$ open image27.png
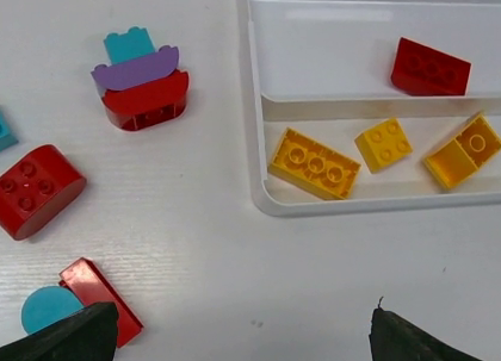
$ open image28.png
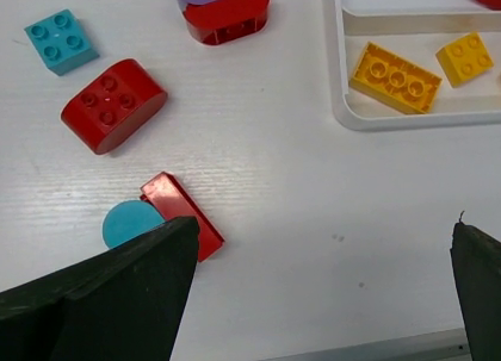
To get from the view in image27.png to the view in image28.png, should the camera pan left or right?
left
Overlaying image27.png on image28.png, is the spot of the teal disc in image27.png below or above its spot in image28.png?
below
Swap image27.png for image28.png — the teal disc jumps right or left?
right
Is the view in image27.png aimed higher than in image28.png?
yes
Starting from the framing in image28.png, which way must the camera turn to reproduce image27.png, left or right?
right
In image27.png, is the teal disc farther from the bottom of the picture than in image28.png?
no
